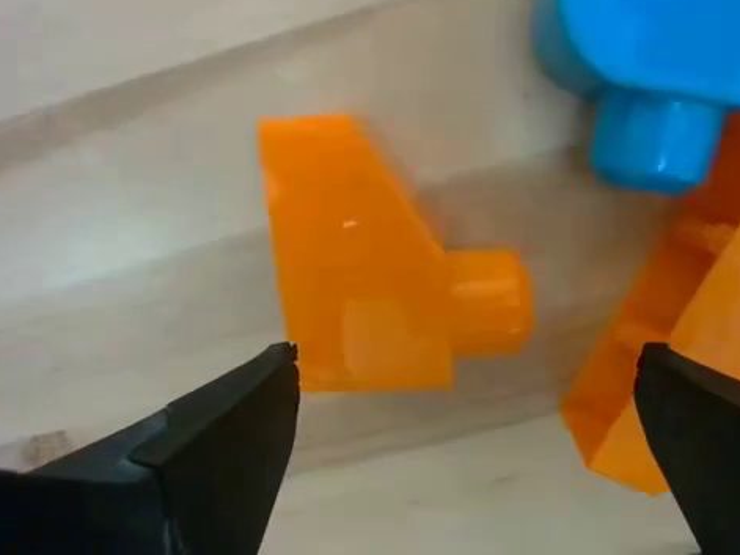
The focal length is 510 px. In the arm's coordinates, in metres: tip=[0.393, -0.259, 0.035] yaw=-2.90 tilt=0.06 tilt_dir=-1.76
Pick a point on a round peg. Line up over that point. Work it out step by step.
Round peg: pixel (374, 263)
Spot straight below the gripper: (466, 346)
Gap right in the picture ≈ -0.019 m
Gap up in the picture ≈ 0.021 m
Picture right, in the arm's axes = (cos(yaw), sin(yaw)) = (cos(-2.90), sin(-2.90)) = (-0.971, -0.239)
Picture up, in the arm's axes = (-sin(yaw), cos(yaw)) = (0.239, -0.971)
Move = gap right * picture right + gap up * picture up = -0.019 * (-0.971, -0.239) + 0.021 * (0.239, -0.971) = (0.023, -0.016) m
New position = tip + move = (0.393, -0.259) + (0.023, -0.016) = (0.416, -0.275) m
Distance to move = sqrt(0.023^2 + (-0.016)^2) = 0.028 m
Lined up already (within 0.02 m)? 0.028 >= 0.02, so no
